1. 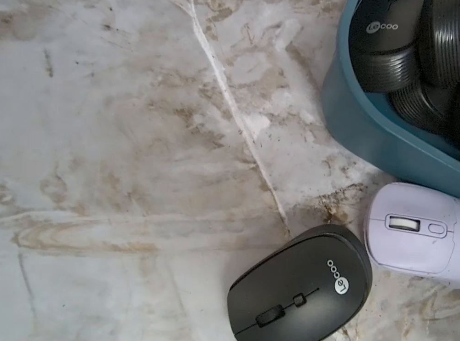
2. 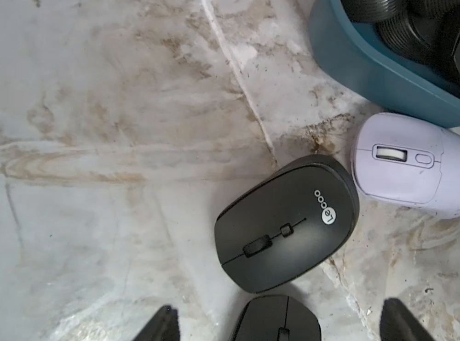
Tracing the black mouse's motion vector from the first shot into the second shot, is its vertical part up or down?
Up

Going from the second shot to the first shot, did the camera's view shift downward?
No

